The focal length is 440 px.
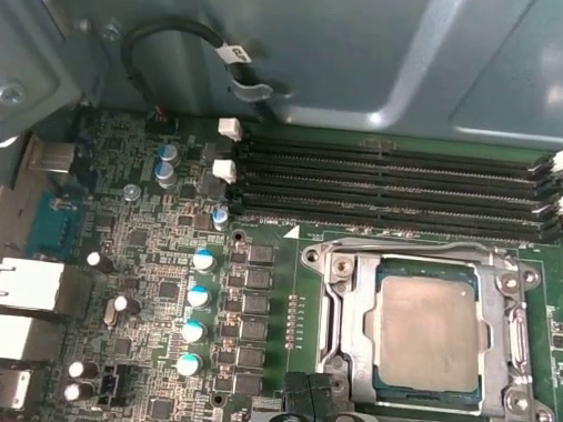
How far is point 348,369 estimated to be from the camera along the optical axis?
0.558ft

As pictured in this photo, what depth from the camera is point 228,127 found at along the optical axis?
0.187m

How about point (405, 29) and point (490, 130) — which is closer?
point (405, 29)

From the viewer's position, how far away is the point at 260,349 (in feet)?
0.558

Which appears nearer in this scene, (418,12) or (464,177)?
(418,12)

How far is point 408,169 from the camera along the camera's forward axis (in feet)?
0.662

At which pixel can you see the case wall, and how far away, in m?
(371, 31), 0.158 m

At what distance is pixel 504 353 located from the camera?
6.71 inches

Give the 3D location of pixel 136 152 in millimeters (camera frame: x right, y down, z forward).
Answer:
(-67, -27, 202)

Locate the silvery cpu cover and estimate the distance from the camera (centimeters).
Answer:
[511,337], 17.4 centimeters

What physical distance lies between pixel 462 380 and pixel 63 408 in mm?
151

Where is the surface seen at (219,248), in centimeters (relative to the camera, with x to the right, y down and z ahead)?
(-2.7, 1.6, 18.8)

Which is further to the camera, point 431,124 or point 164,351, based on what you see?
point 431,124

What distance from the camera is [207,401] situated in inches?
6.58

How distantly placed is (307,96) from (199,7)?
2.48 inches

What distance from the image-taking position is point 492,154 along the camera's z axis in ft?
0.678

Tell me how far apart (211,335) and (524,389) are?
12.4 centimetres

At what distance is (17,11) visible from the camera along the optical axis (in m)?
0.121

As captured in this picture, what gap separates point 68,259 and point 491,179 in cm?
18.9
